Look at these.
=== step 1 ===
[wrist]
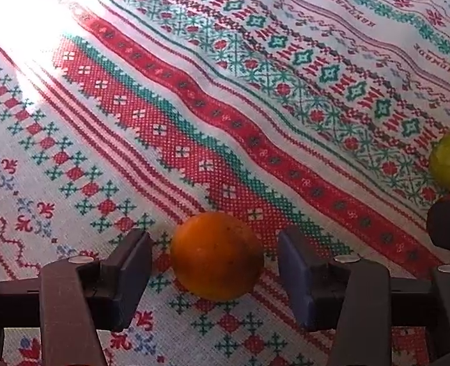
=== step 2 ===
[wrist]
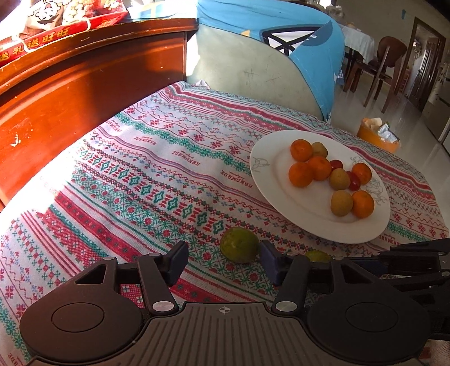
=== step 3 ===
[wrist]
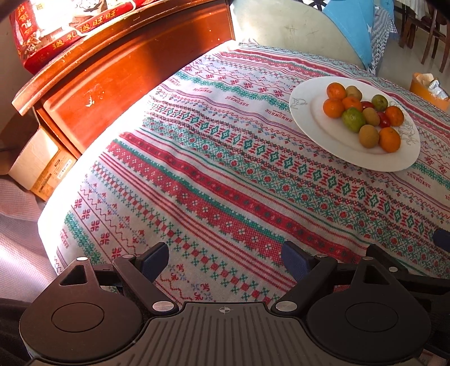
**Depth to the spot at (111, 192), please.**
It's 9.5 inches away.

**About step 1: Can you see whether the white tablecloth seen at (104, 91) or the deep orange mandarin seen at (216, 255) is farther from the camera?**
It would be the white tablecloth.

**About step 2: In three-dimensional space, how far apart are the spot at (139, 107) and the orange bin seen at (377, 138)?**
I'd say 29.5 inches.

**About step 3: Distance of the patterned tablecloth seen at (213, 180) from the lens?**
About 8.9 inches from the camera.

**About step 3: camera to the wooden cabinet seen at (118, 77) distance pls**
Around 10.5 inches.

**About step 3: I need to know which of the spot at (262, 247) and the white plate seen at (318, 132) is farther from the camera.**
The white plate seen at (318, 132), by depth.

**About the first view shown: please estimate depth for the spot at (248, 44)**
9.6 inches from the camera.

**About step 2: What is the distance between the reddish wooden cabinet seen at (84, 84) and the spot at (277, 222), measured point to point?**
That's roughly 12.0 inches.

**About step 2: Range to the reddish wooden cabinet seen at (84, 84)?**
Looks like 8.4 inches.

